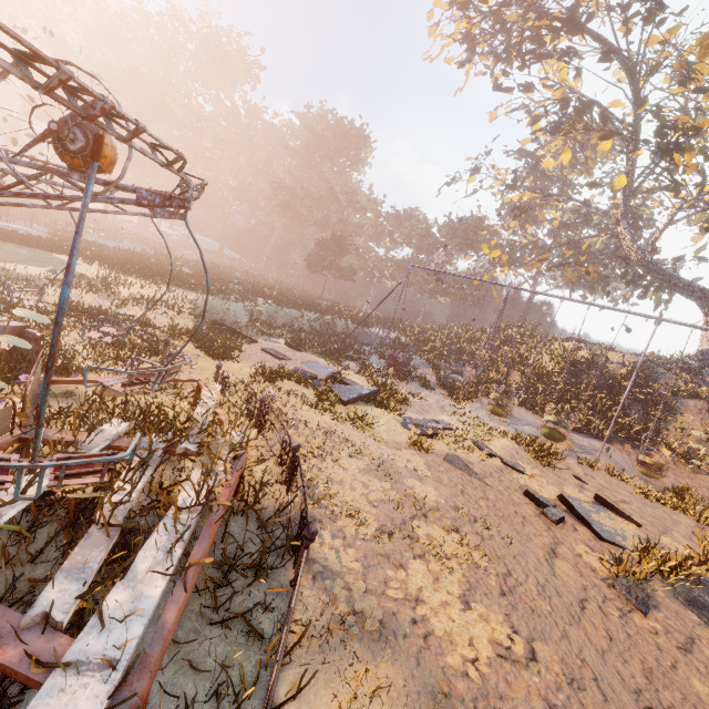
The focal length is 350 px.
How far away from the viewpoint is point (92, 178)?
221cm

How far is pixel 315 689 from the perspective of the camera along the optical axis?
3107 millimetres

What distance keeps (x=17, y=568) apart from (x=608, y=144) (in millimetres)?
30974

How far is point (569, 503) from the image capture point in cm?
898

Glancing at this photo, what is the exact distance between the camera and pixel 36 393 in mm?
5117

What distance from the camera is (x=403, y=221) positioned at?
206ft

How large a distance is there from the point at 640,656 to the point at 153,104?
2550 inches

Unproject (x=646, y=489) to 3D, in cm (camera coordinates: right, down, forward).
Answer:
(962, 444, 1169)

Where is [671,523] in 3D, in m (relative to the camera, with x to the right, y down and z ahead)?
(9.06, 4.82, 10.12)

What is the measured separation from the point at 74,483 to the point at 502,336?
111ft

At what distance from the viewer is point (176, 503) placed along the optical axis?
3.39m

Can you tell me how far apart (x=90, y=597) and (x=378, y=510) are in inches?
158

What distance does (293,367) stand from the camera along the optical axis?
47.8 ft

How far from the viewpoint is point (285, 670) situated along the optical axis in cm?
319

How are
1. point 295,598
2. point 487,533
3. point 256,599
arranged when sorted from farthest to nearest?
point 487,533, point 256,599, point 295,598

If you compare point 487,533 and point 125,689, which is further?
point 487,533

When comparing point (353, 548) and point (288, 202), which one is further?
point (288, 202)

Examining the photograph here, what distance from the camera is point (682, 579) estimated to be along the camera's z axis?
23.3ft

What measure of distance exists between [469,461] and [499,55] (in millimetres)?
22923

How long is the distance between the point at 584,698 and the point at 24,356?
10.6m

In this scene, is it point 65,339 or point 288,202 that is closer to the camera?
point 65,339

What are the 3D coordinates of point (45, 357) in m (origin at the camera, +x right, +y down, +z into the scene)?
(-6.40, 0.06, 7.35)

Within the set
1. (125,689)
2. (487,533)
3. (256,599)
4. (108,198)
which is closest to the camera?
(125,689)
